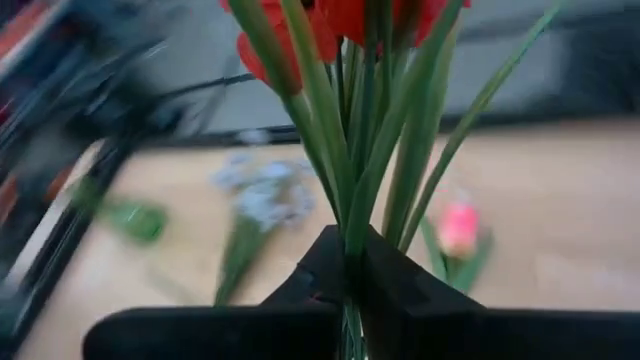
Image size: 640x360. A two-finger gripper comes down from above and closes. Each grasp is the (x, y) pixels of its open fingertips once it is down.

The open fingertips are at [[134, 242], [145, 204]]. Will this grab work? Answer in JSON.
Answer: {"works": false, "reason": "slips"}

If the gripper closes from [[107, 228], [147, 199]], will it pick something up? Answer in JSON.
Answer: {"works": true}

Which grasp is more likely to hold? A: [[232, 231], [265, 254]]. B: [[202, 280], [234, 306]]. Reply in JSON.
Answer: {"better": "A", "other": "slips"}

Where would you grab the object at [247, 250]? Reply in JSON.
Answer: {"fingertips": [[229, 227], [275, 248]]}

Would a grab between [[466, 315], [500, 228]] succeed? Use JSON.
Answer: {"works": false, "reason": "slips"}

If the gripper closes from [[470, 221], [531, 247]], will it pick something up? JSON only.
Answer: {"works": false, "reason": "finger_hits_object"}

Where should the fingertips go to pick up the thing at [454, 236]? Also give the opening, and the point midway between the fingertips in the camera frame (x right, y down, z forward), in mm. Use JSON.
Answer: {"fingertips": [[431, 230], [490, 261]], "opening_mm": 56, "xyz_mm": [125, 57, 291]}

